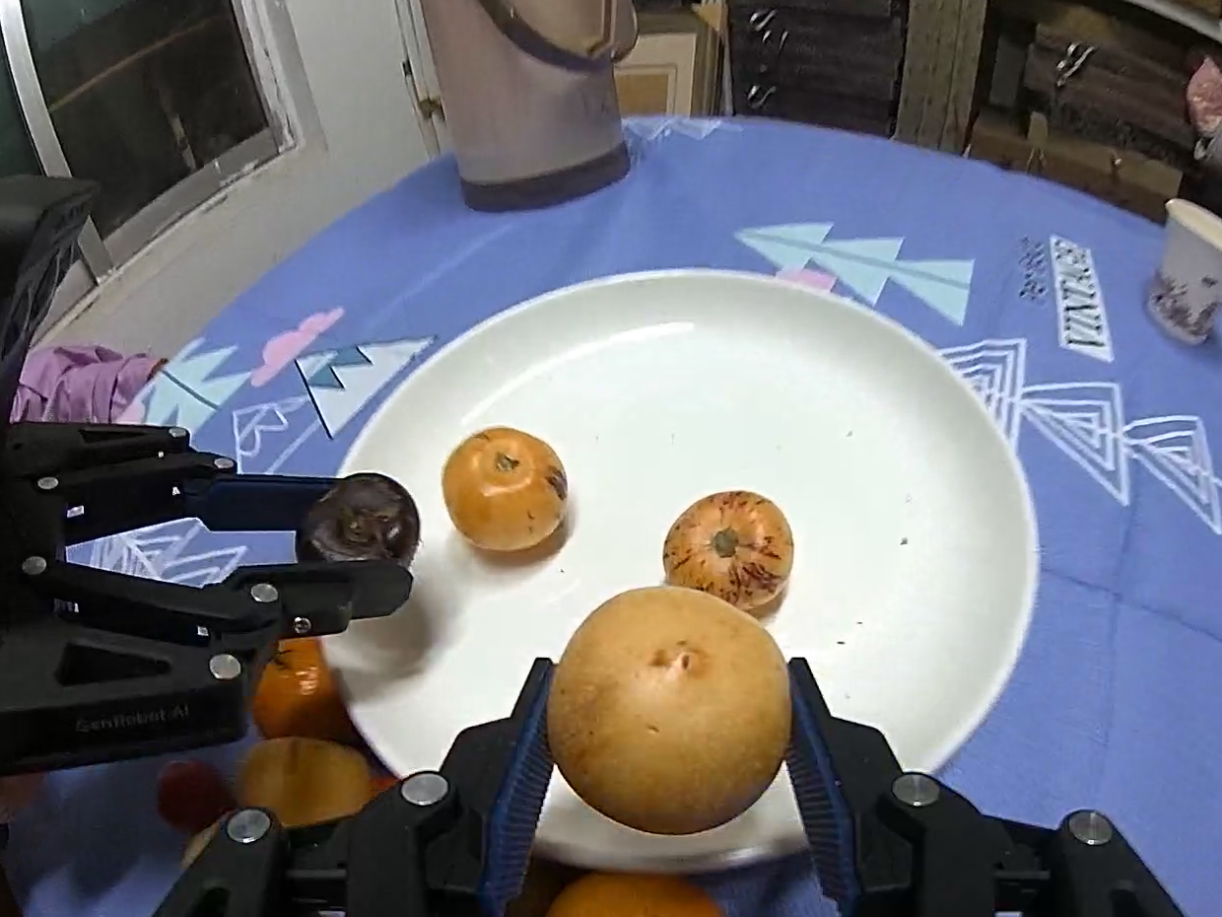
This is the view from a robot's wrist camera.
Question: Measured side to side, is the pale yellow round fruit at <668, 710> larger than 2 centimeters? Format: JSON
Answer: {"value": true}

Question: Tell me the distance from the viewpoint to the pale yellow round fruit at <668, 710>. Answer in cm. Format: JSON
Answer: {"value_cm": 9.0}

